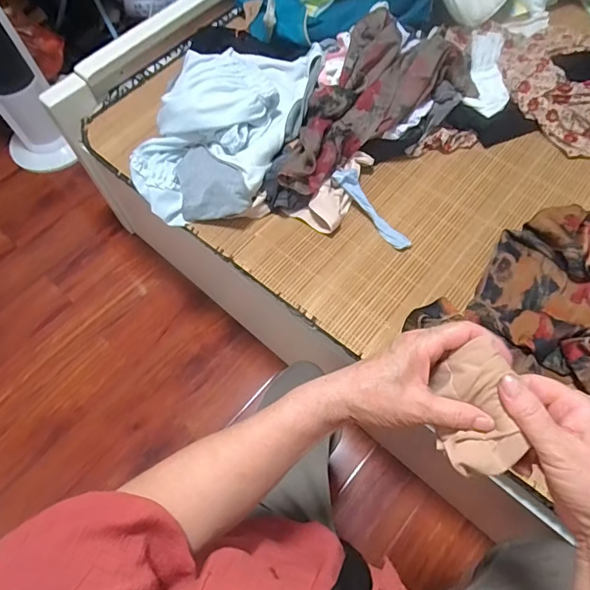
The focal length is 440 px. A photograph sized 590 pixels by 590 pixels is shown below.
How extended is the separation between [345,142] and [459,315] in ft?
1.272

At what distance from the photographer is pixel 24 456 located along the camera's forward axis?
1.062 m

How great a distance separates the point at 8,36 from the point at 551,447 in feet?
5.046

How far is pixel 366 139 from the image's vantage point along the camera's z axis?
82.3 cm

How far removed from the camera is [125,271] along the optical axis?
128.5cm

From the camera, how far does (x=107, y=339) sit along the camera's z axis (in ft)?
3.872

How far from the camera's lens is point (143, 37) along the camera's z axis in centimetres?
101.3

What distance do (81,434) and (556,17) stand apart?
153.8 centimetres

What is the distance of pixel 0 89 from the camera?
1.292m

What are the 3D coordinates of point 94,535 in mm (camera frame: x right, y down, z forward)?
(-132, 158, 288)

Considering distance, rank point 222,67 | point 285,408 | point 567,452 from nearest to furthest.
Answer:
point 567,452 → point 285,408 → point 222,67

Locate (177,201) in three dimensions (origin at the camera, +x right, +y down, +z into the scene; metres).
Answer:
(-0.224, -0.177, 0.834)

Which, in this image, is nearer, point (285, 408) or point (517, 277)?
point (285, 408)

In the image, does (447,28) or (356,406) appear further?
(447,28)

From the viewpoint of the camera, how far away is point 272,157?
81.4cm

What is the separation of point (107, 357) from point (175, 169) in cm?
58.3

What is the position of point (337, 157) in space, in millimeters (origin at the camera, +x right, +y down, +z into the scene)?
(81, -264, 838)

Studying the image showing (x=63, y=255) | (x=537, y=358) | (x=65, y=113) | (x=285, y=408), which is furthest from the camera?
(x=63, y=255)

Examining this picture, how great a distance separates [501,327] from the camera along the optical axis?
0.700m

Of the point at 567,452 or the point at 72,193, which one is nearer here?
the point at 567,452

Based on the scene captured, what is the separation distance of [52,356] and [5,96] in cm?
79.1

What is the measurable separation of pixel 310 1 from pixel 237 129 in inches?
19.51

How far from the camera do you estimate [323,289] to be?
762 mm
